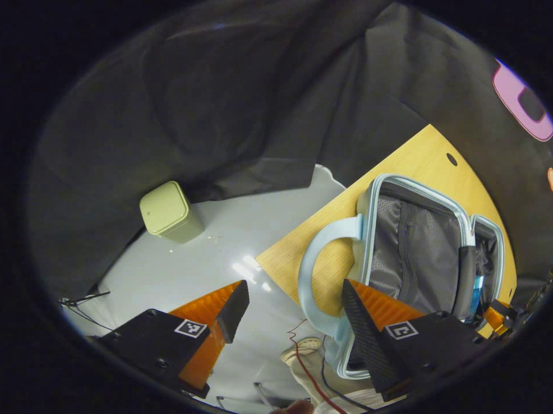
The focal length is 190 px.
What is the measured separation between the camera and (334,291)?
18.1cm

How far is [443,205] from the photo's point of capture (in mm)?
202

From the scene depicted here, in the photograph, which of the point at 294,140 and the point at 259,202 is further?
the point at 259,202

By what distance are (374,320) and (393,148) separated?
32.57 inches

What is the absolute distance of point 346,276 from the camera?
0.190 metres

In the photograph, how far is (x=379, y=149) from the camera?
0.704 m

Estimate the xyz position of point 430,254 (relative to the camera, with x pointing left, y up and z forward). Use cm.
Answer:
(-21.2, -7.6, 18.3)

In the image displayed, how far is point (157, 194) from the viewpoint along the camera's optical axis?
1.792 ft

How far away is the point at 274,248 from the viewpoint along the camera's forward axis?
0.202 m

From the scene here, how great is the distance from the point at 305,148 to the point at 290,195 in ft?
0.903

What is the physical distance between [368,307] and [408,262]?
0.145 meters

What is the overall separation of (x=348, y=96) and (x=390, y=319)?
2.672 ft

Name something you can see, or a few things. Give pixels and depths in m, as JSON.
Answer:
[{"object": "pale floor", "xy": [188, 259], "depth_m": 0.731}, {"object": "small pale green bin", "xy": [168, 211], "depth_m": 0.537}, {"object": "suitcase", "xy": [419, 247], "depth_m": 0.188}]

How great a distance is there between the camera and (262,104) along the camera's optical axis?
47.2 cm

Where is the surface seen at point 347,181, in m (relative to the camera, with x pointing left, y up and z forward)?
(-0.401, 0.168, 0.980)

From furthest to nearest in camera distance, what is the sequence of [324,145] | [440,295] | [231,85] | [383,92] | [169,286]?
[324,145] > [169,286] > [383,92] > [231,85] > [440,295]

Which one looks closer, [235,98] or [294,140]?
[235,98]

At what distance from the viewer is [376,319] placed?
0.231ft
